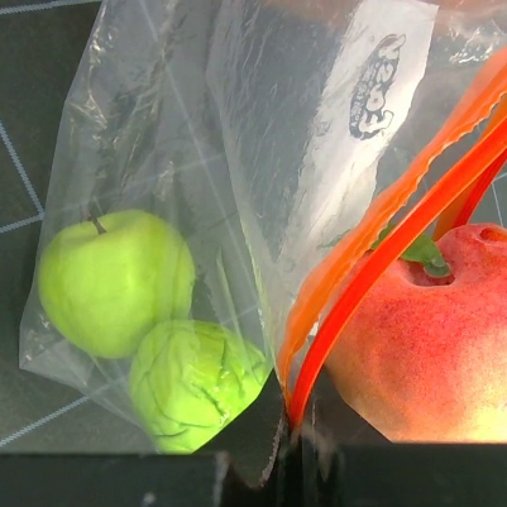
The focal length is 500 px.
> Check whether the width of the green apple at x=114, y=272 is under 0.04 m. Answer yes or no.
No
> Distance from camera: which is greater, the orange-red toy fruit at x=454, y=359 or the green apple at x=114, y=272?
The green apple
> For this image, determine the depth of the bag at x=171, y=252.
~28.9 cm
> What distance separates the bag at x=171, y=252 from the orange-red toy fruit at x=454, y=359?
~21.0 cm
